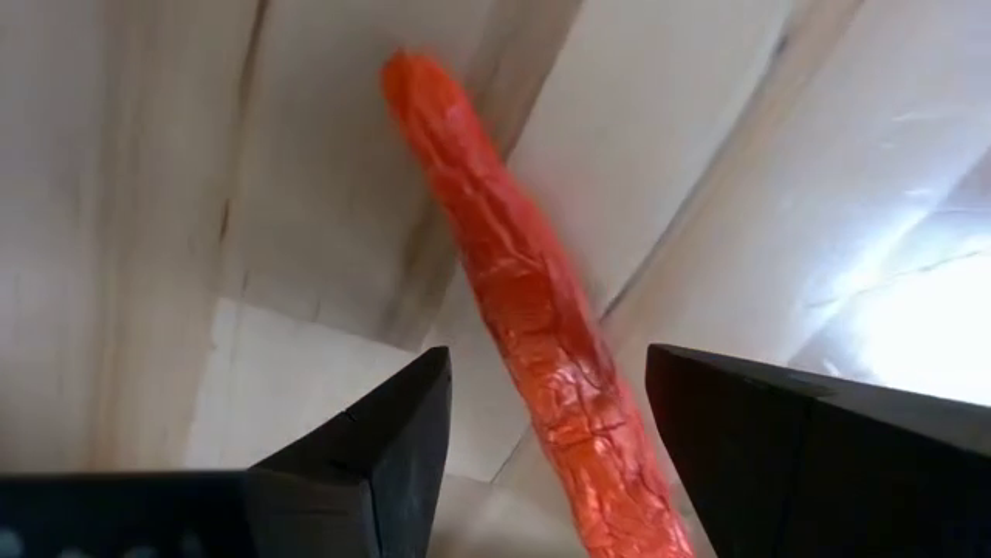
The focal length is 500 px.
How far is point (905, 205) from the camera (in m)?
0.105
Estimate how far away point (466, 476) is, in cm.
14.1
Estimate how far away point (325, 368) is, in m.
0.116
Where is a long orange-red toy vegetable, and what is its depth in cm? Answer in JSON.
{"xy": [496, 264], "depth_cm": 8.7}
